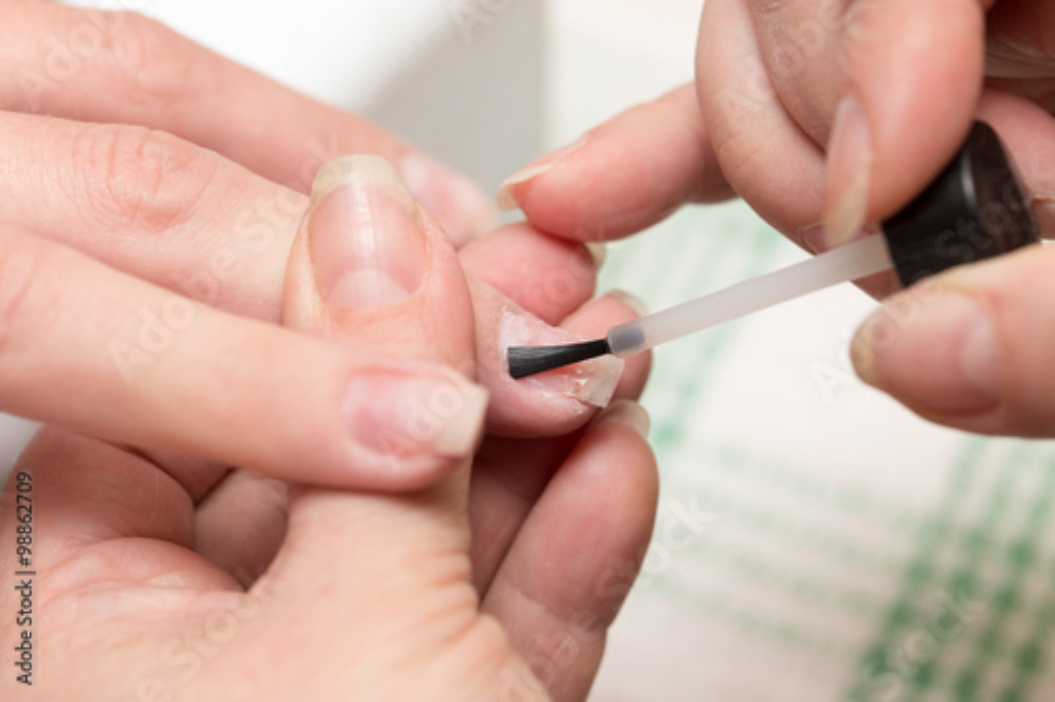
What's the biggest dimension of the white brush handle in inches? 1.4 inches
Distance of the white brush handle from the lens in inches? 7.5 inches
